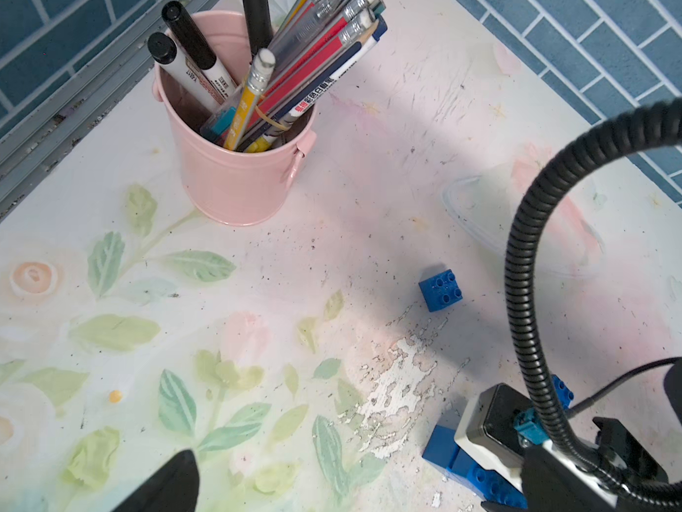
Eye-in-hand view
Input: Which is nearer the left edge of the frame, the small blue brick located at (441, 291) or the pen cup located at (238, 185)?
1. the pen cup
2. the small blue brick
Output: 1
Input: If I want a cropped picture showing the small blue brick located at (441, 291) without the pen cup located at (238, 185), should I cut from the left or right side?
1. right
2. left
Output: 2
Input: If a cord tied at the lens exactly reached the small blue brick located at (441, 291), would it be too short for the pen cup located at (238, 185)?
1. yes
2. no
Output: 2
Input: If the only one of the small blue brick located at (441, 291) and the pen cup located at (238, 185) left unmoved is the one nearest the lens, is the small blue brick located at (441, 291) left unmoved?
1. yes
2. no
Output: 2
